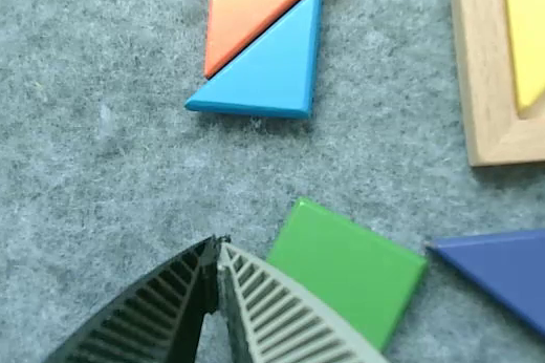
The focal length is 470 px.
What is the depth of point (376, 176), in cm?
12.7
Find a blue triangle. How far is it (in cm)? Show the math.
Location: (268, 81)
Endpoints: (251, 45), (310, 113)
Span in the image = √((310 - 251)² + (113 - 45)²) = 90 px
True span ≈ 2.4 cm
Depth = focal length × true span / span in the image = 470 × 2.4 / 90 = 12.5 cm
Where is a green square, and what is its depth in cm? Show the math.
Location: (364, 275)
Endpoints: (275, 240), (405, 305)
Span in the image = √((405 - 275)² + (305 - 240)²) = 145 px
True span ≈ 3.5 cm
Depth = focal length × true span / span in the image = 470 × 3.5 / 145 = 11.3 cm
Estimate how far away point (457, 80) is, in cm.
12.5
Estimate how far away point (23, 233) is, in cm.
14.4
